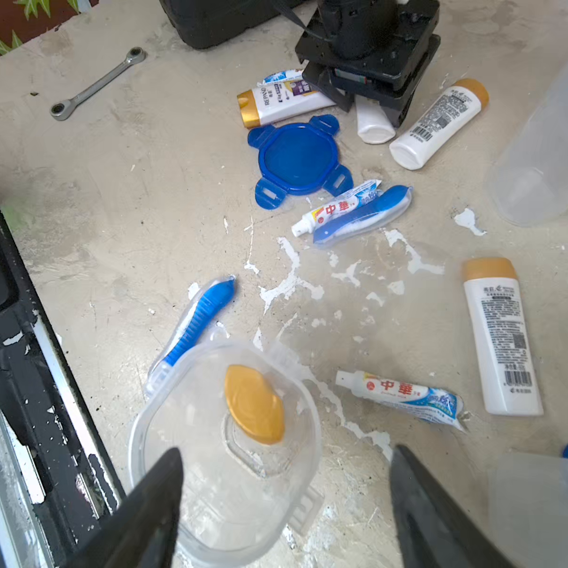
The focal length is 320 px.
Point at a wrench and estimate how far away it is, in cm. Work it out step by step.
Location: (97, 83)
Opposite edges: (53, 117), (144, 51)
Size in pixels = sqrt((144 - 53)^2 + (117 - 51)^2) = 112 px
Real size: about 13.8 cm
Depth = focal length * real size / size in pixels = 320 * 13.8 / 112 = 39.4 cm
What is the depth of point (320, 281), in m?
0.30
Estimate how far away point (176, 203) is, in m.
0.34
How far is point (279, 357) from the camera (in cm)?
28.1
